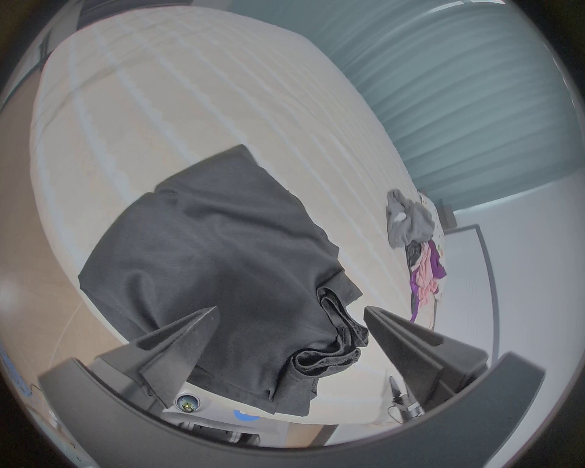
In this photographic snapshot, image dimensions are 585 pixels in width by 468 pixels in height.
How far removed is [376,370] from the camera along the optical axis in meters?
0.28

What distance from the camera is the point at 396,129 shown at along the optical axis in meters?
1.05

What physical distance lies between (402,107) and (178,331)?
5.475 ft

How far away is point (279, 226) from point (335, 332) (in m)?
0.17

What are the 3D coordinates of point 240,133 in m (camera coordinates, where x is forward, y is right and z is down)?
(0.189, -0.071, -0.137)

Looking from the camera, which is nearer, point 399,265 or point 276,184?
point 276,184

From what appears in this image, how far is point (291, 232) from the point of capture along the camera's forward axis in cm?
18.8

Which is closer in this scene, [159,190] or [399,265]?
[159,190]

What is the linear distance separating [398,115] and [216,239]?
1.60 m

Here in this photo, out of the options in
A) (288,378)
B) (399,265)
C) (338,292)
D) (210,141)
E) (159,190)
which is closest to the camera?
(159,190)

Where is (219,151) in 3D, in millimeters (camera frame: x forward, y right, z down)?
(168, -87, -100)

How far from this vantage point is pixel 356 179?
0.36m

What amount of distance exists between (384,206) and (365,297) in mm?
292

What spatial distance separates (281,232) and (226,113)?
0.617ft

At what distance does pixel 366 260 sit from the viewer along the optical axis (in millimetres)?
311

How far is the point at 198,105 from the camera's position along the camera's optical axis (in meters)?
0.16

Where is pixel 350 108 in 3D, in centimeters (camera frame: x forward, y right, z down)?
(52.1, 24.2, -51.6)

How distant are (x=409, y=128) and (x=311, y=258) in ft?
5.08

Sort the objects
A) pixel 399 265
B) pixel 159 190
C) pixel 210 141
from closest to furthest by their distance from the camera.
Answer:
pixel 159 190 < pixel 210 141 < pixel 399 265

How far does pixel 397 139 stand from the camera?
110.0 centimetres

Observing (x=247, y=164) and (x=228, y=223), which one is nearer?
(x=228, y=223)

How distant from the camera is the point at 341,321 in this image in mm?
205

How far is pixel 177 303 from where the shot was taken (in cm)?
10.6
